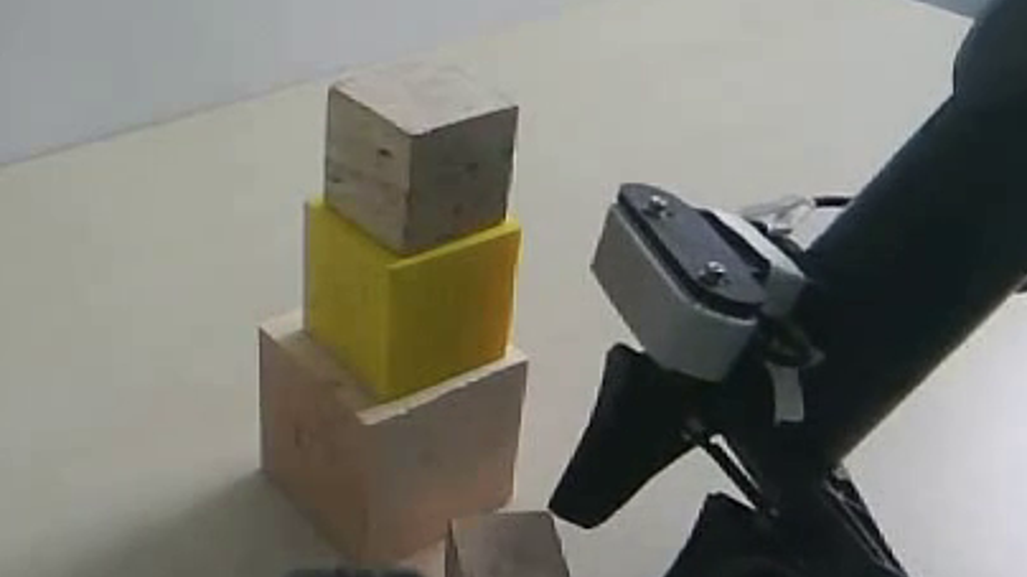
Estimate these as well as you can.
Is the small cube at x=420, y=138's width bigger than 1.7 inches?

Yes.

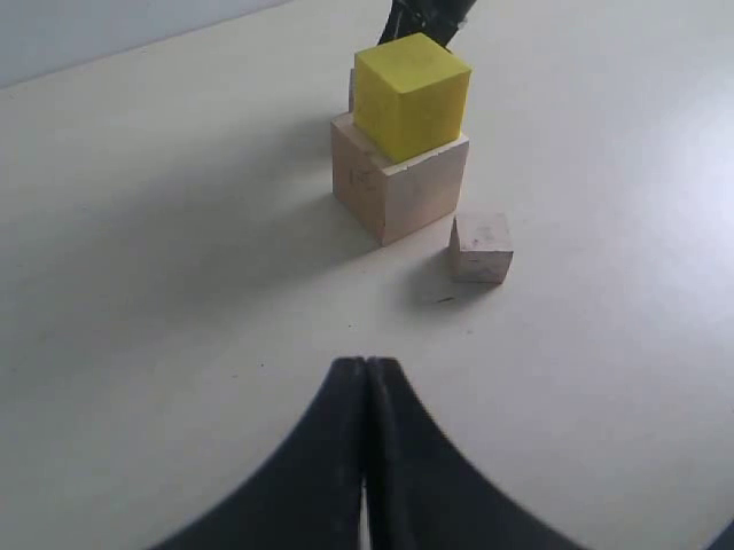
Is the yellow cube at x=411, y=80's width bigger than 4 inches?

No.

